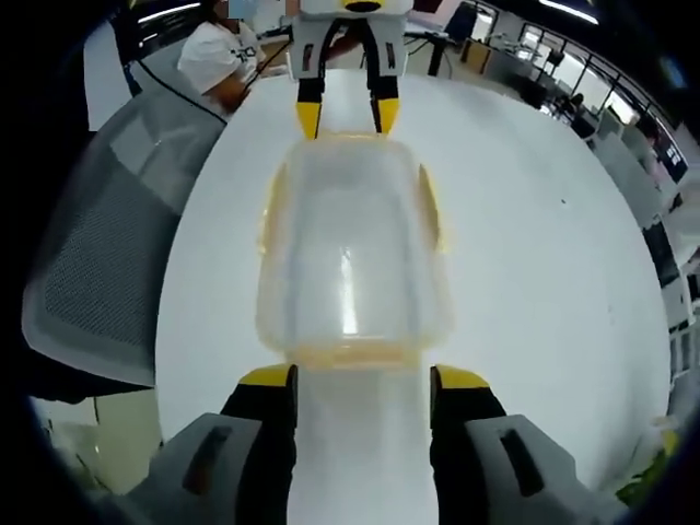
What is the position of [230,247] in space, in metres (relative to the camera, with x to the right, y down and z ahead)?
(-0.132, -0.019, 0.212)

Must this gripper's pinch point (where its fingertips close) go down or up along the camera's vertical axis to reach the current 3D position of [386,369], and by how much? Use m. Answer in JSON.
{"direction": "down", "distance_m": 0.026}

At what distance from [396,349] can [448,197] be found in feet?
0.599

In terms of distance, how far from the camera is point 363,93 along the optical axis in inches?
14.72

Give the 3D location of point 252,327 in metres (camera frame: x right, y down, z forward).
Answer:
(-0.092, 0.053, 0.180)

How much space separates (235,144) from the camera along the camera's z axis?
0.291m

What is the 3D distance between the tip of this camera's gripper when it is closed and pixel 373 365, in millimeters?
50

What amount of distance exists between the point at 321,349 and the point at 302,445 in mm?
85

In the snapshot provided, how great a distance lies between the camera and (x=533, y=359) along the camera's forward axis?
0.172m

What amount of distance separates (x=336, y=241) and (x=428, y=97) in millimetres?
416

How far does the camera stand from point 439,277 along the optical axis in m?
0.207

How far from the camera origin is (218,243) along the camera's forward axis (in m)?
0.214

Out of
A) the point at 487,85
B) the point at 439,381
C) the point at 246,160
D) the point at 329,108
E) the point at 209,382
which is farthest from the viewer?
the point at 487,85

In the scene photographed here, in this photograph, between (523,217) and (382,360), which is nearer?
(382,360)

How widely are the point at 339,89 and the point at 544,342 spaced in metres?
0.551

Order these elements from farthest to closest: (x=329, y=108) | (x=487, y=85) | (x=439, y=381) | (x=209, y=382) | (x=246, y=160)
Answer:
(x=487, y=85)
(x=329, y=108)
(x=246, y=160)
(x=209, y=382)
(x=439, y=381)

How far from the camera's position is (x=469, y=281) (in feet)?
0.678

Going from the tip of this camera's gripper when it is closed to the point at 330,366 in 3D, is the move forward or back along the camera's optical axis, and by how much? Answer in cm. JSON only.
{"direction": "forward", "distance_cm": 4.3}

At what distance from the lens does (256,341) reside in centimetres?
17.5

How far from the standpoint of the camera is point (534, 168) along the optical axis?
308 mm

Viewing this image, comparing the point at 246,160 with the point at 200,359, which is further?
the point at 246,160

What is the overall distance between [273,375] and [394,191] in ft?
0.723

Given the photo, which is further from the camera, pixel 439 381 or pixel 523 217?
pixel 523 217

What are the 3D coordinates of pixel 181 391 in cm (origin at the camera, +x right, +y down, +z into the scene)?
(-16.9, 11.8, 14.7)

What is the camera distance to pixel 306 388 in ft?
0.531

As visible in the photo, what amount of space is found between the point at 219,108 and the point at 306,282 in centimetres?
75.9

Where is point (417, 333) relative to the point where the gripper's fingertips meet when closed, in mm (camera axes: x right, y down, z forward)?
(37, 0, 57)
